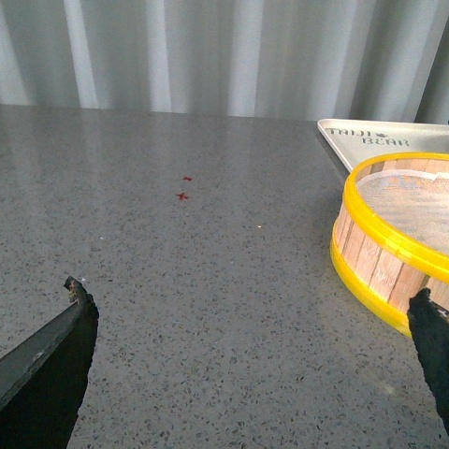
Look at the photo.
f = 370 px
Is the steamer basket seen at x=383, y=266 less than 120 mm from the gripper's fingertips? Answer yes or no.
No.

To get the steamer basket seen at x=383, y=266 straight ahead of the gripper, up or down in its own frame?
Down.

